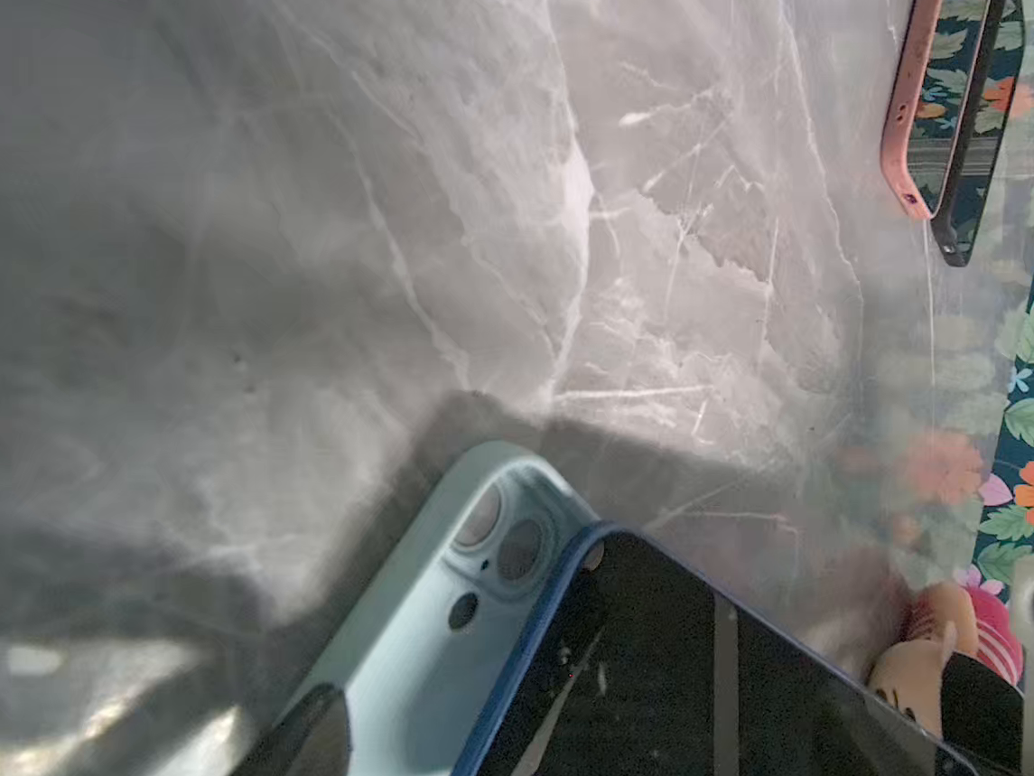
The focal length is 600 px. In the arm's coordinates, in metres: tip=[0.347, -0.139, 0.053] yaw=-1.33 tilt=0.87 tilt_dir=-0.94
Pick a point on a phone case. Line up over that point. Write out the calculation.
Phone case: pixel (416, 659)
Where the gripper would land: (420, 617)
Gap right in the image: about -0.010 m
Gap up in the image: about 0.004 m
Image right, in the arm's axes = (cos(yaw), sin(yaw)) = (cos(-1.33), sin(-1.33)) = (0.238, -0.971)
Image up, in the arm's axes = (-sin(yaw), cos(yaw)) = (0.971, 0.238)
Move = gap right * image right + gap up * image up = -0.010 * (0.238, -0.971) + 0.004 * (0.971, 0.238) = (0.002, 0.011) m
New position = tip + move = (0.347, -0.139) + (0.002, 0.011) = (0.349, -0.128) m
Length of the move = sqrt(0.002^2 + 0.011^2) = 0.011 m
Lined up before the move (within 0.02 m)? 0.011 < 0.02, so yes
